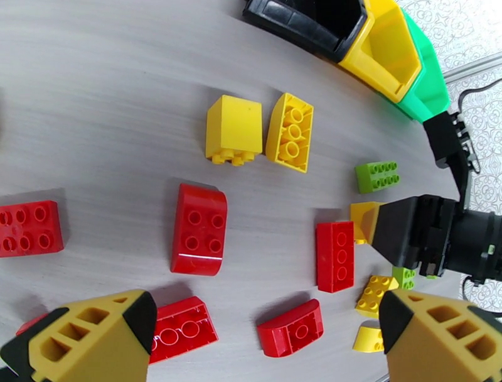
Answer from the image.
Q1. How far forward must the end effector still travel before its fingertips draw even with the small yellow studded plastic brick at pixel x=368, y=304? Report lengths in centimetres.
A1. Around 10.6 centimetres forward.

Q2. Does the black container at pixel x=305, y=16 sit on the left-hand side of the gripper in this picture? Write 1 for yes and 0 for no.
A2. 0

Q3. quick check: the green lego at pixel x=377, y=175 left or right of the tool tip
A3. Confirmed: right.

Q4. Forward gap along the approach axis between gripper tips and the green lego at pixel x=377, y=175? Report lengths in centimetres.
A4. Roughly 19.5 centimetres.

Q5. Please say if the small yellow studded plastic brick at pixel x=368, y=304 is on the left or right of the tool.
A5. Right, judging by the image.

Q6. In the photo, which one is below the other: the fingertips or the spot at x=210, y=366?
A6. In the photo, the spot at x=210, y=366 is below the fingertips.

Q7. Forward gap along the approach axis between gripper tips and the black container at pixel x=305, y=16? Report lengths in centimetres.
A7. It's 20.9 centimetres.

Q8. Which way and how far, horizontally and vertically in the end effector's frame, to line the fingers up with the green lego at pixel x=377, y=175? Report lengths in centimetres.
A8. In the end effector's frame, pointing the fingers straight at the green lego at pixel x=377, y=175 calls for a shift of 13.4 centimetres right and 3.4 centimetres down.

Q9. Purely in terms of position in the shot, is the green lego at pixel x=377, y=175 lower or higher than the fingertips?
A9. The green lego at pixel x=377, y=175 is higher in the shot.

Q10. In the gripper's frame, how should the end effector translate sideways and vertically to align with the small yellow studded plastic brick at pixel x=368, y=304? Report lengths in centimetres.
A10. The gripper should go 12.1 centimetres right and 14.9 centimetres down.

